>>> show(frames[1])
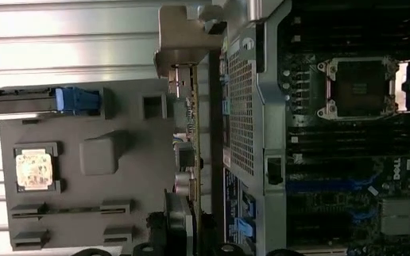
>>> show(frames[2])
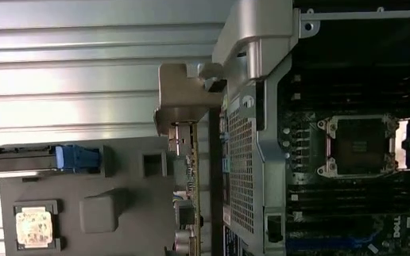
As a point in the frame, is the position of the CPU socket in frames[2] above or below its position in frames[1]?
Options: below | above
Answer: below
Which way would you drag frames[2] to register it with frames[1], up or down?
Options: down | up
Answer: up
